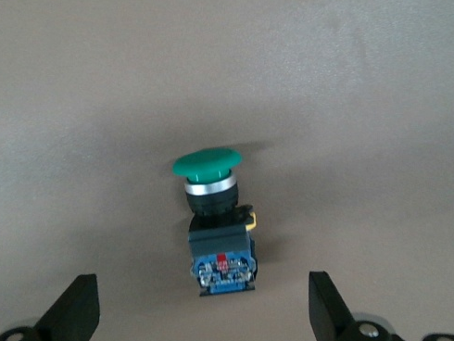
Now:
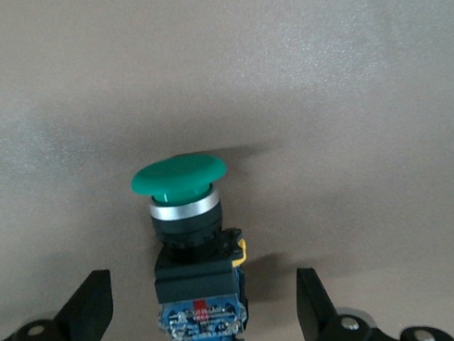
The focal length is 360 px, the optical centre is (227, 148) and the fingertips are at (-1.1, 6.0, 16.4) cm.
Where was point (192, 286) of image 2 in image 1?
[216, 244]
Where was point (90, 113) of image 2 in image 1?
[138, 117]
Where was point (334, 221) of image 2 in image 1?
[324, 200]
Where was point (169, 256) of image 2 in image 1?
[198, 222]
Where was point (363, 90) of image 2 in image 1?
[345, 100]
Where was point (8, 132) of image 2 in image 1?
[76, 131]
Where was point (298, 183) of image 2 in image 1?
[296, 171]
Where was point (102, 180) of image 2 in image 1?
[146, 167]
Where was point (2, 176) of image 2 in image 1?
[70, 165]
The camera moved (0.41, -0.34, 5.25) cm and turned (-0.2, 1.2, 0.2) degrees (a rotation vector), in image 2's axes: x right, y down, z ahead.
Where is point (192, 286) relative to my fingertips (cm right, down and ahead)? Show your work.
Same point in image 1: (216, 244)
Lens distortion: small
Corrected for the turn = (216, 244) rotated by (0.2, -1.2, -0.2) degrees = (209, 243)
Disparity in y = 243 - 286 = -43 px
Pixels from centre = 243 - 148 = 95 px
Depth = (focal length · move down - pixels from centre · move ahead) / disparity = (360 · (-0.34) - 95 · 5.25) / (-43) = (-122.4 - 498.75) / (-43) = -621.15 / (-43) = 14.4 cm
Right of the camera = (x - centre x) · depth / focal length = (192 - 227) · 14.4 / 360 = -1.4 cm
Down from the camera = (y - centre y) · depth / focal length = (286 - 148) · 14.4 / 360 = 5.5 cm
From the fingertips = (right, down, depth) - fingertips = (-1.4, 5.5, 14.4) - (-1.1, 6.0, 16.4) = (-0.3, -0.5, -2.0) cm
Would closing now pinch that exact spot? yes
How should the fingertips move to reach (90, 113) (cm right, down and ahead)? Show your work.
Same point in image 1: (138, 117)
Lens distortion: small
Corrected for the turn = (138, 117) rotated by (0.2, -1.2, -0.2) degrees = (130, 116)
Disparity in x = 130 - 90 = 40 px
Pixels from centre = 130 - 227 = -97 px
Depth = (focal length · move right - pixels from centre · move ahead) / disparity = (360 · 0.41 - (-97) · 5.25) / 40 = (147.6 - (-509.25)) / 40 = 656.85 / 40 = 16.4 cm
Right of the camera = (x - centre x) · depth / focal length = (90 - 227) · 16.4 / 360 = -6.2 cm
Down from the camera = (y - centre y) · depth / focal length = (113 - 148) · 16.4 / 360 = -1.6 cm
From the fingertips = (right, down, depth) - fingertips = (-6.2, -1.6, 16.4) - (-1.1, 6.0, 16.4) = (-5.1, -7.6, 0.0) cm
Would closing now pinch that exact spot? no
